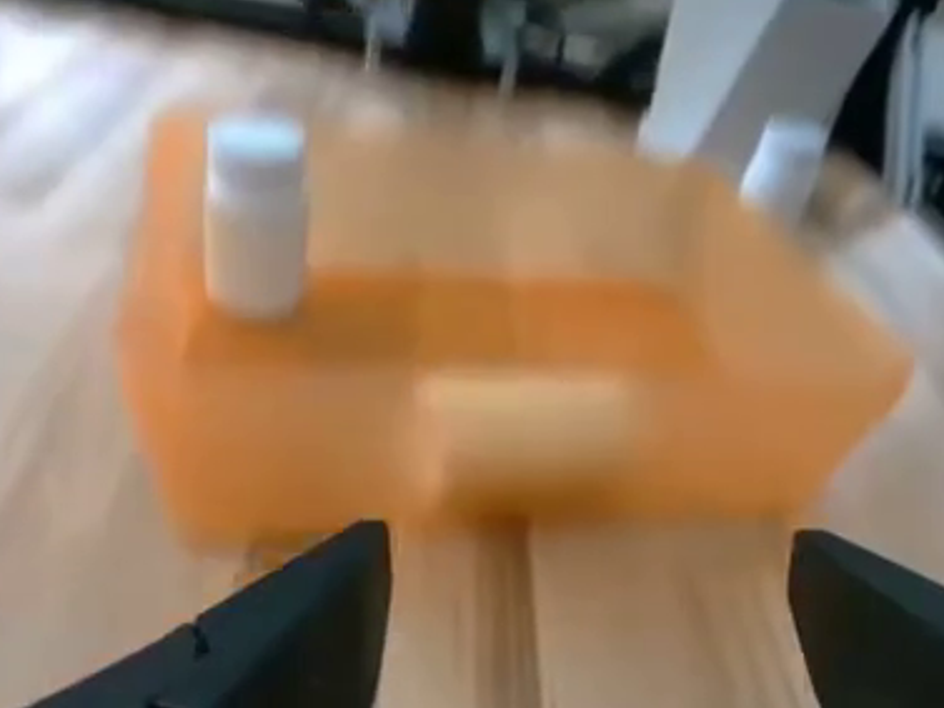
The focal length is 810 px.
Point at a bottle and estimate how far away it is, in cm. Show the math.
Pixel: (254, 143)
Edges: (256, 116), (256, 318)
Size in the image = 318 - 116 = 202 px
Real size ≈ 7.9 cm
Depth = focal length · real size / size in the image = 810 · 7.9 / 202 = 31.7 cm
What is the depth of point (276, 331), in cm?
33.5
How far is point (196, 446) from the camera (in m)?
0.21
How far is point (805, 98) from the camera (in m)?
0.51
